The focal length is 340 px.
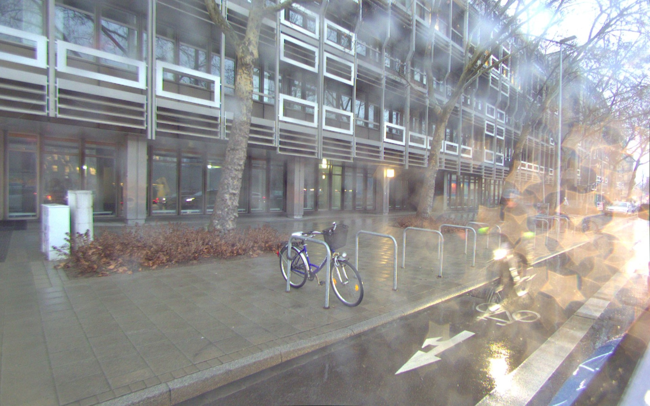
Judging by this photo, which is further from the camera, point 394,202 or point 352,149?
point 394,202

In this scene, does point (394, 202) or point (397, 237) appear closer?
point (397, 237)

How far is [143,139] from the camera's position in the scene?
12.1m

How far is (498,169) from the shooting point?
34.6 m

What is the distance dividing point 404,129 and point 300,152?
8.51 meters

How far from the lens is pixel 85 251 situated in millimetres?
6089

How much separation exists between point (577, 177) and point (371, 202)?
34.8 m

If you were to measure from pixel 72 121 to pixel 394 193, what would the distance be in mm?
22121

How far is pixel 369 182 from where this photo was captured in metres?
27.9

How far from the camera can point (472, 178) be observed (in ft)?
100

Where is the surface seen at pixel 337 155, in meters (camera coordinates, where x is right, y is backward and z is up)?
(0.93, -18.33, 2.30)

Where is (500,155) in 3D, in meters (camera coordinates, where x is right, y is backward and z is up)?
(19.14, -35.72, 4.47)

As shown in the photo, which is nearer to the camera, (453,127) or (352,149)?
(352,149)

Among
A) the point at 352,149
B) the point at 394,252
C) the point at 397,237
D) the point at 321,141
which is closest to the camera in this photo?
the point at 394,252

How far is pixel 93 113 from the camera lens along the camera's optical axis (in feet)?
35.1

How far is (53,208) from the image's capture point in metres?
6.44

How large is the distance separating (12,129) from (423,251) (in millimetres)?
14226

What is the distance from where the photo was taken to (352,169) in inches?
963

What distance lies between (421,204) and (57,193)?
48.7 ft

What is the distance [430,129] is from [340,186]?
8.25m

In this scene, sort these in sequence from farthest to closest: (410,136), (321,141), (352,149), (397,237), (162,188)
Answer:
(162,188) > (410,136) > (352,149) > (321,141) > (397,237)

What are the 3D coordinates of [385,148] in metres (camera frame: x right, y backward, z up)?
(3.81, -19.69, 2.85)

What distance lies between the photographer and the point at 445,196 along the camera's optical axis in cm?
2687
